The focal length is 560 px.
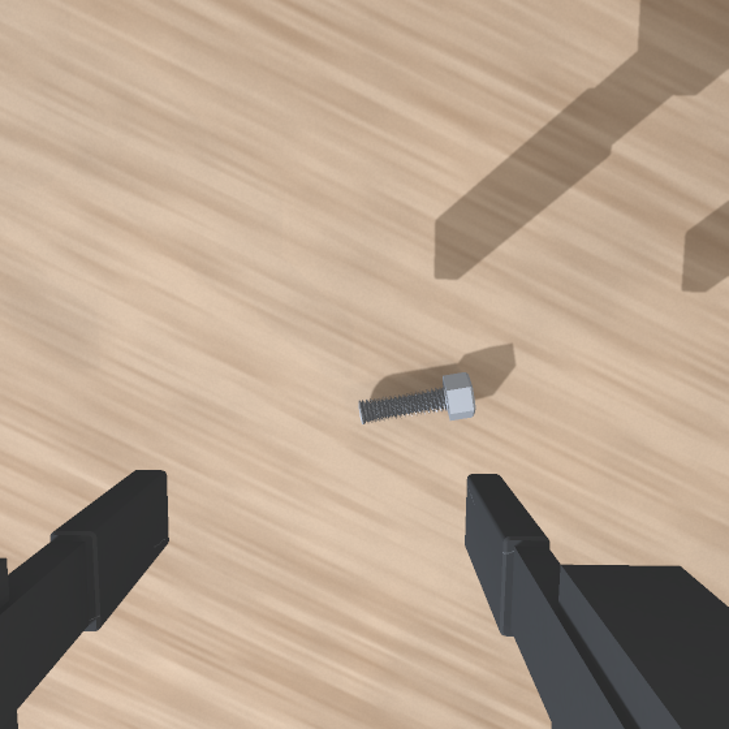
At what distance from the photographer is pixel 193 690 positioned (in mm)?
196

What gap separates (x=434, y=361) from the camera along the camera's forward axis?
6.97 inches

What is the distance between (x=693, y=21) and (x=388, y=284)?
0.12 m

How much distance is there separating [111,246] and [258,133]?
59mm

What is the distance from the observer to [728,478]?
178 millimetres

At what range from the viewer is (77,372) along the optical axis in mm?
182

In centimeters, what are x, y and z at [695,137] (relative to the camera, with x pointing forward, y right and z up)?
(16.5, 9.8, 6.7)

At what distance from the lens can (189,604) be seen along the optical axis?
191mm

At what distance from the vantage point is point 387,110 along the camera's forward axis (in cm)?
16.8

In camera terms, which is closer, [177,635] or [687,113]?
[687,113]

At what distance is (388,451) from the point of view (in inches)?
7.15

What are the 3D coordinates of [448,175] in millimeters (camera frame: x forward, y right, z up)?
(169, 26, 58)

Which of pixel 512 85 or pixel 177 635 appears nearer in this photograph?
pixel 512 85

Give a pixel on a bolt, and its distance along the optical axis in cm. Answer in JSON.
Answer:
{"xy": [447, 398], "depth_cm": 16.8}

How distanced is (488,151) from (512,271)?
0.04 meters

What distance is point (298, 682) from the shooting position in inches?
7.63

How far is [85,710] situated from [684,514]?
217 millimetres
